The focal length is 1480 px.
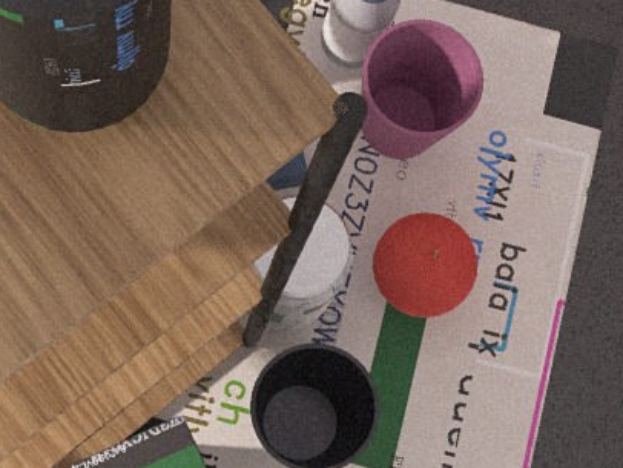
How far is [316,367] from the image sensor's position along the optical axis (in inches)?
37.18

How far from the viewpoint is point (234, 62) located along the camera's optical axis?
500 millimetres

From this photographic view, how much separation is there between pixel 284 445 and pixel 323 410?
35 millimetres

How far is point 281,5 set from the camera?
3.455 ft

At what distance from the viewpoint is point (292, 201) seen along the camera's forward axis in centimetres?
90.3

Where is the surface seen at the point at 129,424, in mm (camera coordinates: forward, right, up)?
(969, -119, -124)

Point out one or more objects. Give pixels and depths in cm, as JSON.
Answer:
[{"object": "cup", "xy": [418, 86], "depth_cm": 103.9}, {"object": "bottle", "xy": [361, 9], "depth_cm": 95.6}]

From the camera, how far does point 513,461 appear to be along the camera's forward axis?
0.999 meters

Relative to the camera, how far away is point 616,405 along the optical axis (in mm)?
1712

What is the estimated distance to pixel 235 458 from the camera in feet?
3.213

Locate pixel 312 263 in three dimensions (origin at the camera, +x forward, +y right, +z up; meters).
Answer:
(0.896, 0.000, -0.018)

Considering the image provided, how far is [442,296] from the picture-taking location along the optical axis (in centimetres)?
96.2
